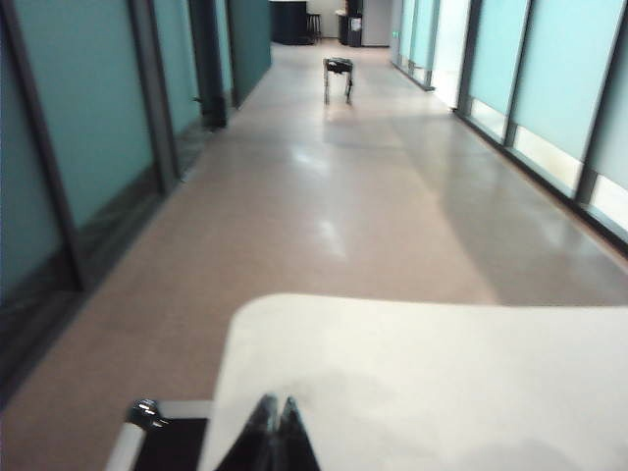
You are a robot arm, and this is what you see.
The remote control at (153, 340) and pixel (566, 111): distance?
This photo doesn't show any remote control.
What's the distance from my viewpoint to the pale floor at (324, 216)?
About 1.94 m.
